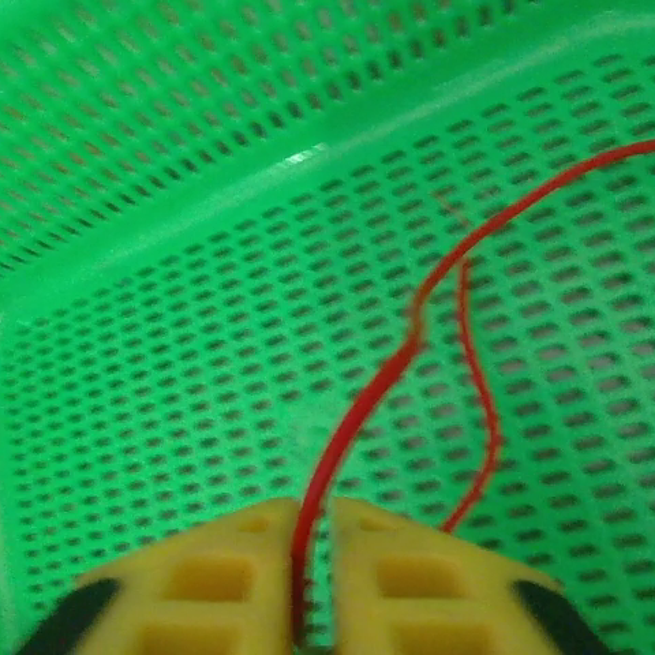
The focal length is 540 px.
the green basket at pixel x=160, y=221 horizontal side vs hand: left
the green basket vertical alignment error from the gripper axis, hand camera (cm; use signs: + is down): -1.8
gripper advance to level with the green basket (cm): 13.4
